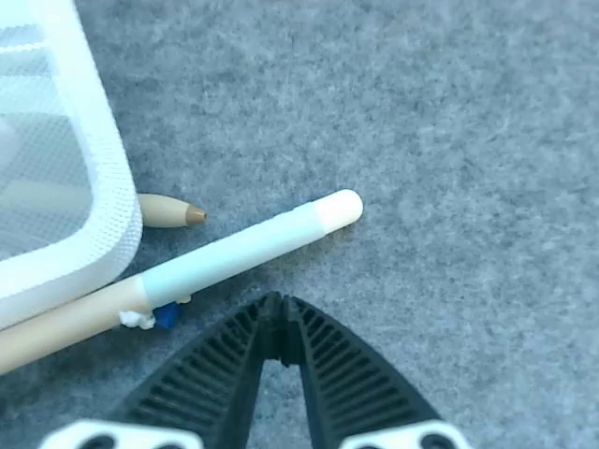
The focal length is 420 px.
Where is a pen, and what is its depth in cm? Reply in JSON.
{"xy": [211, 264], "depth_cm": 13.0}
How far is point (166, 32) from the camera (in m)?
0.161
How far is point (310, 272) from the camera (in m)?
0.143
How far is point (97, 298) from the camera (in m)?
0.129
